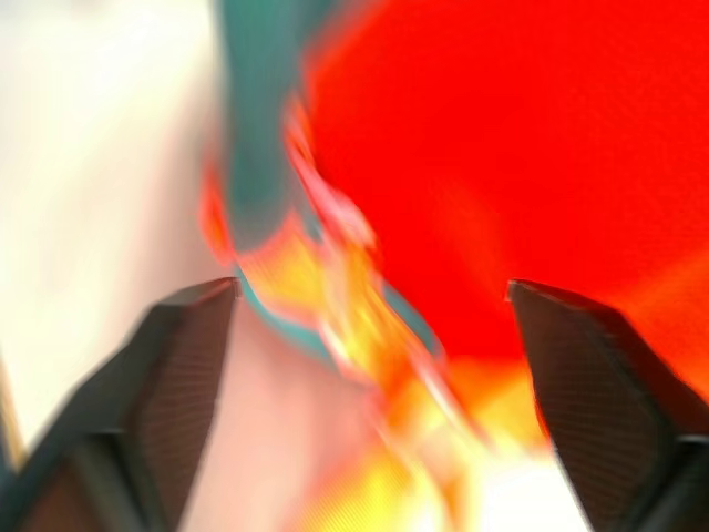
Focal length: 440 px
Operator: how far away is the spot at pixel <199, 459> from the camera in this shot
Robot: Roughly 0.079 metres.
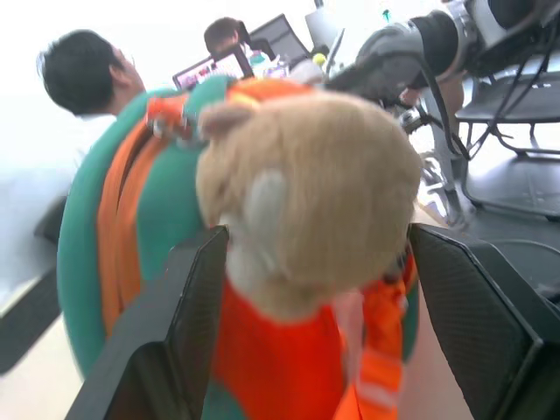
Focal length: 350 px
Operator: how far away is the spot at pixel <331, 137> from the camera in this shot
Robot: Roughly 0.096 metres.
